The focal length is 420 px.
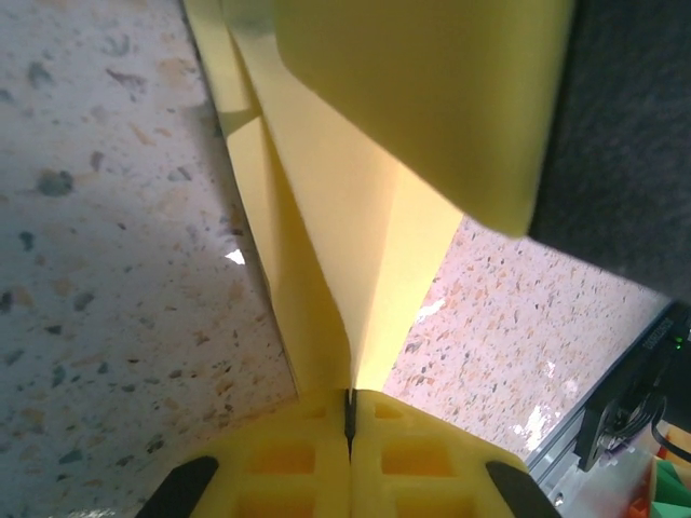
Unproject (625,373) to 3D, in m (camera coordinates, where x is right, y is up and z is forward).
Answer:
(0.188, -0.078, 0.280)

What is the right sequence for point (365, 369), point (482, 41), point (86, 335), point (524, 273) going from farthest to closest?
1. point (524, 273)
2. point (365, 369)
3. point (86, 335)
4. point (482, 41)

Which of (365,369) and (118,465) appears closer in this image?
(118,465)

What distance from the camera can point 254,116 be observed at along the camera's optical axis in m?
0.062

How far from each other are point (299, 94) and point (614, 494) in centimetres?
63.1

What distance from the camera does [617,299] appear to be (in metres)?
0.228

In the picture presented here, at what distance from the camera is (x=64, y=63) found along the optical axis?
4.8 centimetres

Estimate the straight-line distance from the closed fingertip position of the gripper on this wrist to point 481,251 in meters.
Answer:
0.058

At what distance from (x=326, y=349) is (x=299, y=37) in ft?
0.198

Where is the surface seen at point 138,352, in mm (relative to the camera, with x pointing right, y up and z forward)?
(-32, -15, 65)

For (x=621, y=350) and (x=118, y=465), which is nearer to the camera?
(x=118, y=465)

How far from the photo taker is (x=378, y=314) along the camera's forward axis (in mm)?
98

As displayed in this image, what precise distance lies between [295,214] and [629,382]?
30.4 centimetres

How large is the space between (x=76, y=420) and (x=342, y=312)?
0.162 feet

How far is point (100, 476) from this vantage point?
0.222ft

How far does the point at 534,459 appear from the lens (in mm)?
231

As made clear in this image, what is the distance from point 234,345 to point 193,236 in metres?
0.023

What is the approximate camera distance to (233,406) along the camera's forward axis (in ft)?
0.265

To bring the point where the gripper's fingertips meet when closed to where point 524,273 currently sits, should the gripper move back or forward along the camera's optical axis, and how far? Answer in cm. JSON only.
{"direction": "forward", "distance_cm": 5.0}

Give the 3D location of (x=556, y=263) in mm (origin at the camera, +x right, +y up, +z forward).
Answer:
(80, -2, 159)

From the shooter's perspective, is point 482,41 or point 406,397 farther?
point 406,397

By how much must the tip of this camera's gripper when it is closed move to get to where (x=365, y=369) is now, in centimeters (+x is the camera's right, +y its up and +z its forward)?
(0.4, 0.7, 1.0)

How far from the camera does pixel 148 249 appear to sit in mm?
61

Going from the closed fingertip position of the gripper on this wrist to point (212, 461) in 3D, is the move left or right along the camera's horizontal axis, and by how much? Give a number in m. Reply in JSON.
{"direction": "left", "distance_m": 0.021}

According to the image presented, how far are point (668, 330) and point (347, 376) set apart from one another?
335mm

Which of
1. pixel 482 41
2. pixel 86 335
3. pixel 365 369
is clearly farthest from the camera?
pixel 365 369

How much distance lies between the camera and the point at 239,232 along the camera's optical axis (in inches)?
2.72
